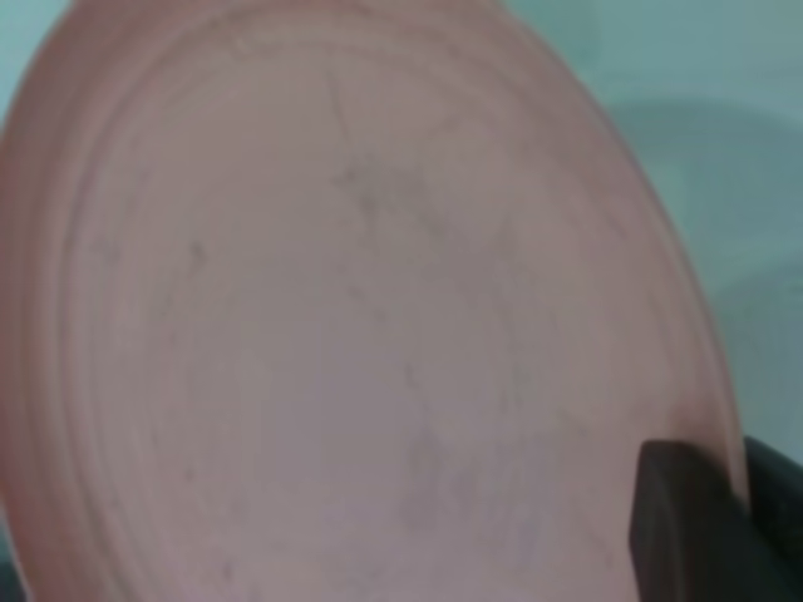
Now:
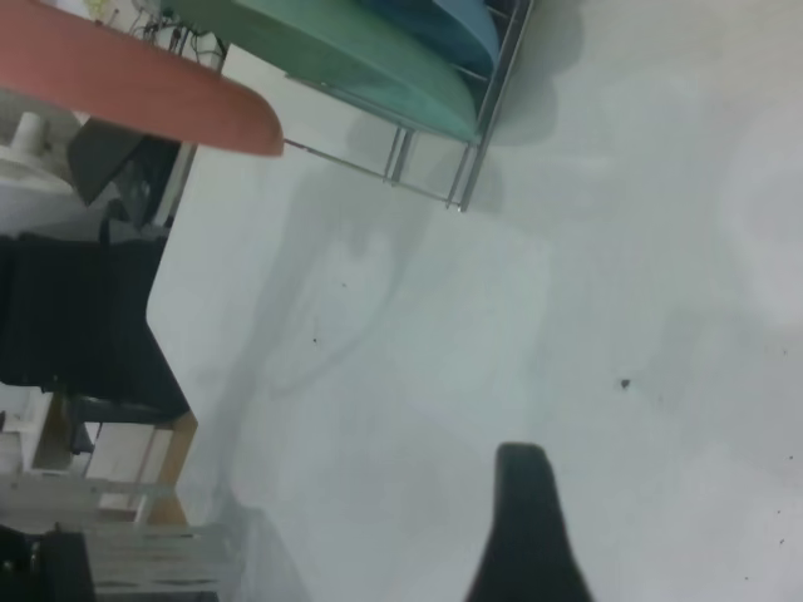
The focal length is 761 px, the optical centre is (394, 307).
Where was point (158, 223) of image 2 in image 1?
out of view
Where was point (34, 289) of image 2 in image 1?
out of view
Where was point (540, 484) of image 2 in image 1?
on the gripper
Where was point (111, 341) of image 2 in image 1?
out of view
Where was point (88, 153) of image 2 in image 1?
out of view
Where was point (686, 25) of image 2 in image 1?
out of view
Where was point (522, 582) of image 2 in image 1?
on the gripper
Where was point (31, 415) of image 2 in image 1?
out of view
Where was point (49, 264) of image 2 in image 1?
out of view
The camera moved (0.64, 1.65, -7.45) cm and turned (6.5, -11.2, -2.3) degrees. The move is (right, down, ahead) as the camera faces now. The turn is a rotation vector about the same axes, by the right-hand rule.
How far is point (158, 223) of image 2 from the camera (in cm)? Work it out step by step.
Match in image 1: out of view, so can't triangulate
Depth by eye ≈ 141.5 cm
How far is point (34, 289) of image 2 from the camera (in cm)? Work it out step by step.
Match in image 1: out of view, so can't triangulate
Depth by eye ≈ 166.0 cm
